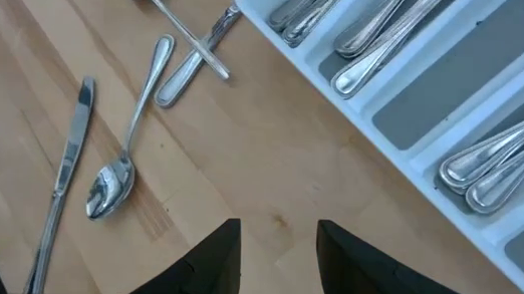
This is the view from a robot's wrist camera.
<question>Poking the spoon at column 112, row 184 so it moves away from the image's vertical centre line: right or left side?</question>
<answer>right</answer>
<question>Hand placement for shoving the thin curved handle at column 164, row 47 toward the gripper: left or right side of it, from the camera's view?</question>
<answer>left</answer>
